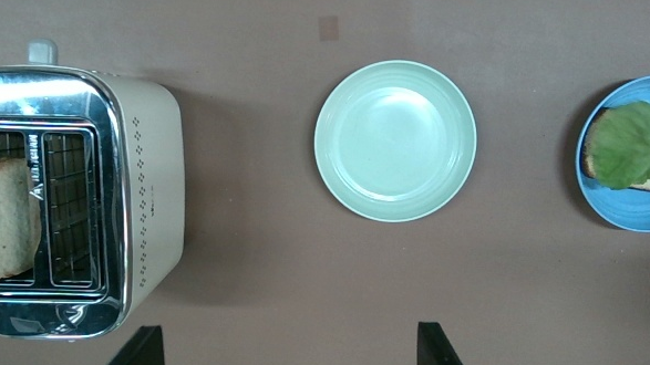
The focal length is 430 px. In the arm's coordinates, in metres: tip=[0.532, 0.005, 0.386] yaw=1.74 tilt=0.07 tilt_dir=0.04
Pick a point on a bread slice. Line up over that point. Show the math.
Bread slice: at (0, 211)
Going straight down, the gripper lands at: (314, 172)
Gap right in the image ≈ -0.264 m
Gap up in the image ≈ 0.004 m
Image right, in the arm's axes = (cos(yaw), sin(yaw)) = (cos(1.74), sin(1.74)) = (-0.168, 0.986)
Image up, in the arm's axes = (-sin(yaw), cos(yaw)) = (-0.986, -0.168)
Move = gap right × image right + gap up × image up = -0.264 × (-0.168, 0.986) + 0.004 × (-0.986, -0.168) = (0.040, -0.261) m
New position = tip + move = (0.532, 0.005) + (0.040, -0.261) = (0.572, -0.256) m
Distance to move = √(0.040² + (-0.261)²) = 0.264 m
Lined up already (within 0.02 m)? 0.264 ≥ 0.02, so no
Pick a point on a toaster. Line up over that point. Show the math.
Toaster: at (96, 134)
Going straight down, the gripper lands at: (314, 172)
Gap right in the image ≈ -0.181 m
Gap up in the image ≈ 0.066 m
Image right, in the arm's axes = (cos(yaw), sin(yaw)) = (cos(1.74), sin(1.74)) = (-0.168, 0.986)
Image up, in the arm's axes = (-sin(yaw), cos(yaw)) = (-0.986, -0.168)
Move = gap right × image right + gap up × image up = -0.181 × (-0.168, 0.986) + 0.066 × (-0.986, -0.168) = (-0.035, -0.190) m
New position = tip + move = (0.532, 0.005) + (-0.035, -0.190) = (0.497, -0.185) m
Distance to move = √((-0.035)² + (-0.190)²) = 0.193 m
Lined up already (within 0.02 m)? 0.193 ≥ 0.02, so no
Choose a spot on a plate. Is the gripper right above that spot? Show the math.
Plate: at (396, 128)
Going straight down, the gripper lands at: (314, 172)
Gap right in the image ≈ 0.105 m
Gap up in the image ≈ 0.055 m
Image right, in the arm's axes = (cos(yaw), sin(yaw)) = (cos(1.74), sin(1.74)) = (-0.168, 0.986)
Image up, in the arm's axes = (-sin(yaw), cos(yaw)) = (-0.986, -0.168)
Move = gap right × image right + gap up × image up = 0.105 × (-0.168, 0.986) + 0.055 × (-0.986, -0.168) = (-0.072, 0.094) m
New position = tip + move = (0.532, 0.005) + (-0.072, 0.094) = (0.460, 0.099) m
Distance to move = √((-0.072)² + 0.094²) = 0.118 m
Lined up (within 0.02 m)? 0.118 ≥ 0.02, so no
